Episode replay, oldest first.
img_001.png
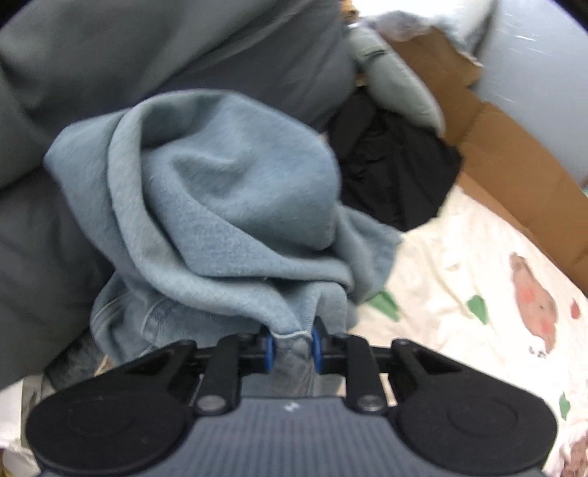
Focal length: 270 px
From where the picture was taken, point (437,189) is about 40.0 cm away.
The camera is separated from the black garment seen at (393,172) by 42.6 cm.
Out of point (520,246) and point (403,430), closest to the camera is point (403,430).
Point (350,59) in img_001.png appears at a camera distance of 31.7 cm.
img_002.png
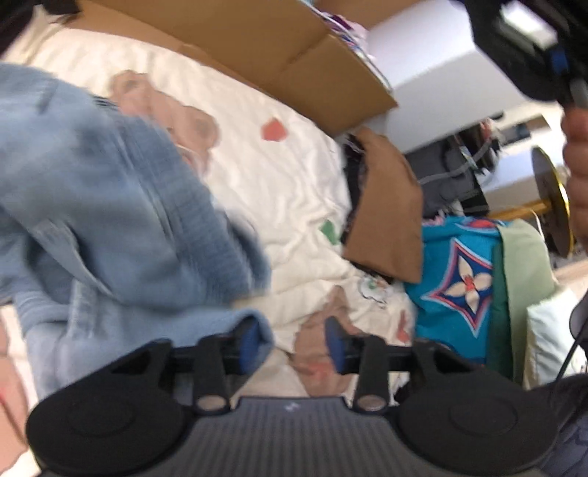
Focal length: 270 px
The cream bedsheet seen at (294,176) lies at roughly 48.7 cm from the camera.
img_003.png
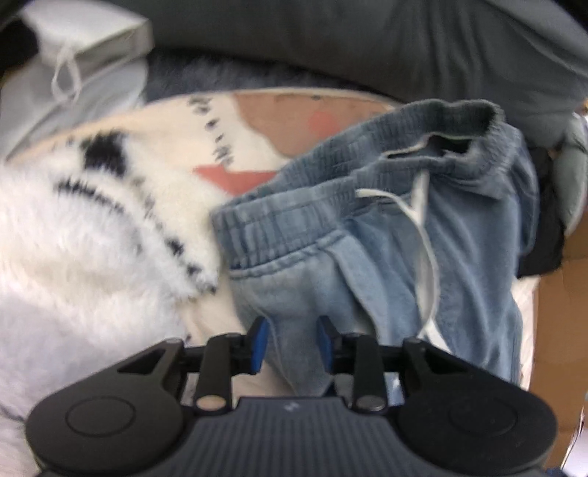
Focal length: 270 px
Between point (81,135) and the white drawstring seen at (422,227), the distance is 29.6 cm.
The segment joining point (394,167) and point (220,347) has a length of 21.0 cm.
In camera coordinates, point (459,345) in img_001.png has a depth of 35.8 cm.
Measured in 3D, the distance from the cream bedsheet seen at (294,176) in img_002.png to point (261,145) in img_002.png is 8.4 cm.
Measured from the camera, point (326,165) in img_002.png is 55.2 cm away.
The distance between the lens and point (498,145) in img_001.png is 52.1 cm.
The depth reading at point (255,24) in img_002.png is 39.1 cm.
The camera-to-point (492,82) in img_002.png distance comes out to 40.8 cm.
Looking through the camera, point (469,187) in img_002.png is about 89.7 cm away.
